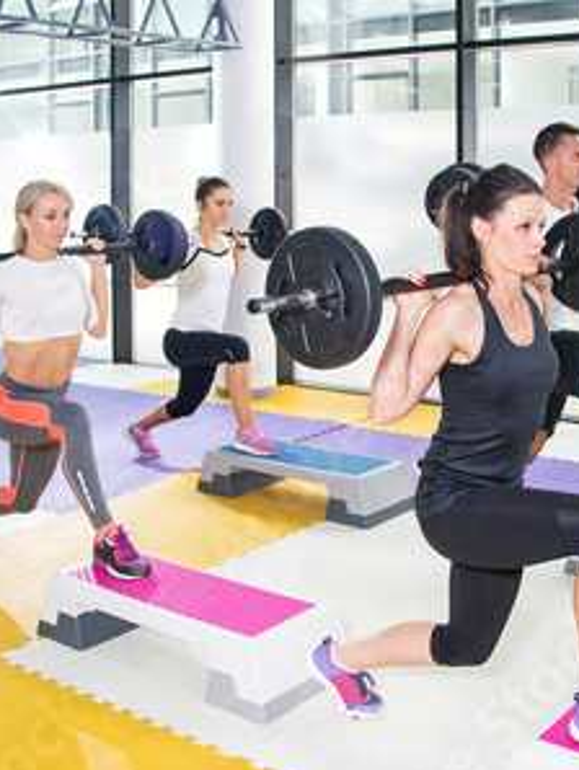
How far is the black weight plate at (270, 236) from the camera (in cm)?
487.5
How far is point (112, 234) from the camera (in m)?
4.090
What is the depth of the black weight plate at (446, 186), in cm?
413.3
